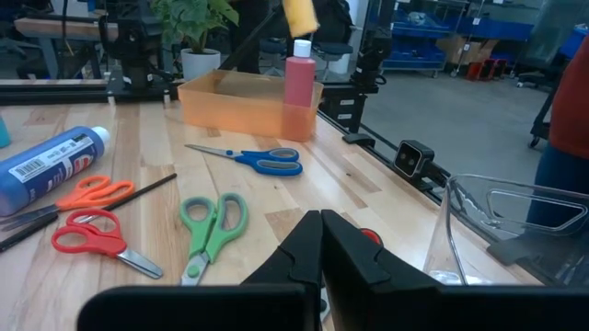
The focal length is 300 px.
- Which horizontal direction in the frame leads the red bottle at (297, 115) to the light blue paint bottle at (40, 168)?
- left
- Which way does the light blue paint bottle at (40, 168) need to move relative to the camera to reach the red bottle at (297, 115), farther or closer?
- farther
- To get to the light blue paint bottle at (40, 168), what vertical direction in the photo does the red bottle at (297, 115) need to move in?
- down
